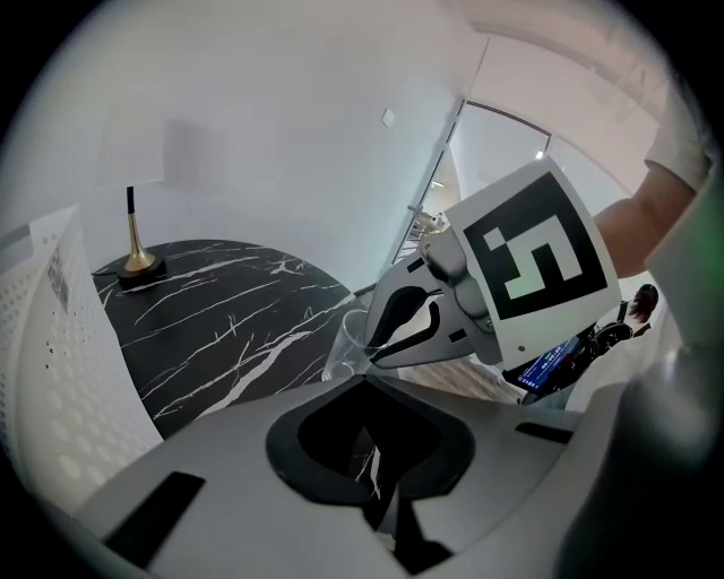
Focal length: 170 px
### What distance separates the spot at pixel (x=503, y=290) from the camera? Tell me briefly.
About 6.4 centimetres from the camera.

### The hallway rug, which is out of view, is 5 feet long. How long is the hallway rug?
5 feet

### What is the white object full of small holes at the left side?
A plastic basket

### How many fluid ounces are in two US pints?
32 fluid ounces

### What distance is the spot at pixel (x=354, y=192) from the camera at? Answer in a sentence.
That's 85.7 centimetres.

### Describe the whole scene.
A wide-angle view shows a round black table with white veins, with a lamp standing on it against a pale wall. Grey grippers with black fingers are in the foreground, one carrying a black and white square marker, near a clear glass. A white perforated basket is at the left and a person's arm is at the right.

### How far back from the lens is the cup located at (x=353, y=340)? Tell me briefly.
Approximately 16.9 centimetres.

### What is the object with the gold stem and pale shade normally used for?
Giving light

